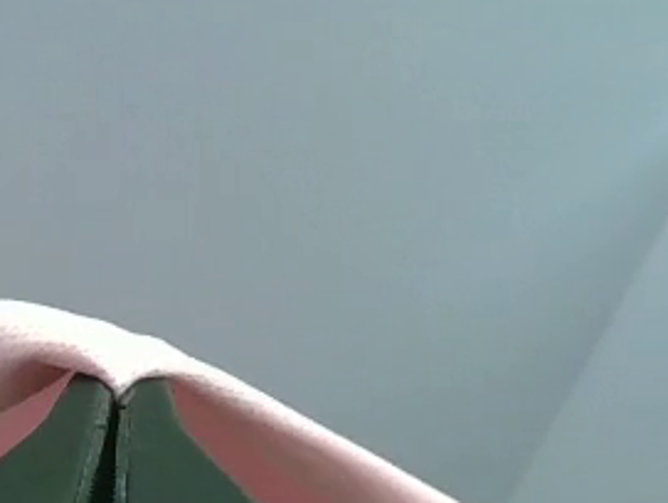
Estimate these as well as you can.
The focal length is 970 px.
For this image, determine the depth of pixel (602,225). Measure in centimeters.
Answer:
100.4 cm
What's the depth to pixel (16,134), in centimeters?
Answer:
61.9 cm
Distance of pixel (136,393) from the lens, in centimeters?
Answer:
12.2 cm
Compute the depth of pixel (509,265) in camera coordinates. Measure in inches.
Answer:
37.3 in
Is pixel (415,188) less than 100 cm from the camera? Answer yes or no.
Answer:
yes
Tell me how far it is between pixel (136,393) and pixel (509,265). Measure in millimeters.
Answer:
847 mm
